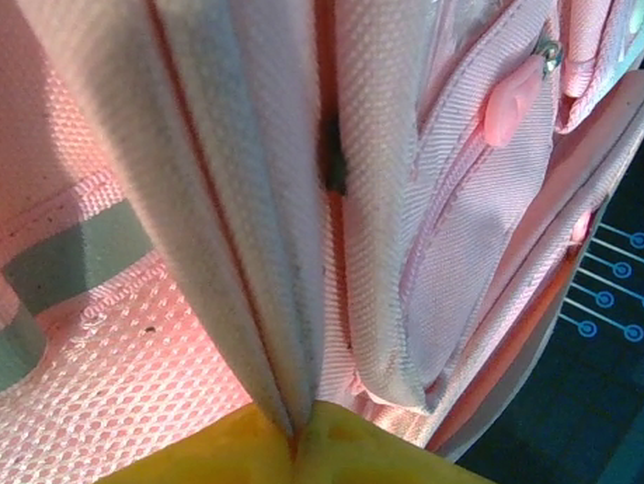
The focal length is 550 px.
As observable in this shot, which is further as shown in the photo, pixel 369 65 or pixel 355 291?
pixel 355 291

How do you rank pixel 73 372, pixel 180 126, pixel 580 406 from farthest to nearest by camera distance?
pixel 580 406 > pixel 73 372 > pixel 180 126

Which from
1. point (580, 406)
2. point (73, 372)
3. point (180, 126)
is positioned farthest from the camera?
point (580, 406)

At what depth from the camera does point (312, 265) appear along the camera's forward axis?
3.07 inches

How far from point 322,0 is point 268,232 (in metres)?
0.032

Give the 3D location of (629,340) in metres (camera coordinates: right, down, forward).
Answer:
(0.330, 0.105, 0.607)

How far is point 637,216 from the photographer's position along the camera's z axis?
0.629 m

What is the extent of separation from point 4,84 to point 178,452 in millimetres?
54

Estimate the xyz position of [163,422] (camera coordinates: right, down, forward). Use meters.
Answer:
(-0.029, 0.033, 0.097)

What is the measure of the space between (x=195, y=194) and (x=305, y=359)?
3.1 cm

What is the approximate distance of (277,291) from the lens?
2.85 inches

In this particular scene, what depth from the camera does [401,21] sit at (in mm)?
73

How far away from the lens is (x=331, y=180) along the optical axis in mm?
86

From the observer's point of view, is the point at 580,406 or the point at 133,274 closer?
the point at 133,274

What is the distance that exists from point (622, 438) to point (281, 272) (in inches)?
25.26

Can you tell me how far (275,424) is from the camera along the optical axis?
80 millimetres

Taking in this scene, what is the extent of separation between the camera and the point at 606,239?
637mm

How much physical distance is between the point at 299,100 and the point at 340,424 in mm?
47

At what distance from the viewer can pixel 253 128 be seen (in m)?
0.063

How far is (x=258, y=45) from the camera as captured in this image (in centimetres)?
6.1

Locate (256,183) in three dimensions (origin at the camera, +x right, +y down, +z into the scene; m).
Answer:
(-0.008, -0.007, 0.066)
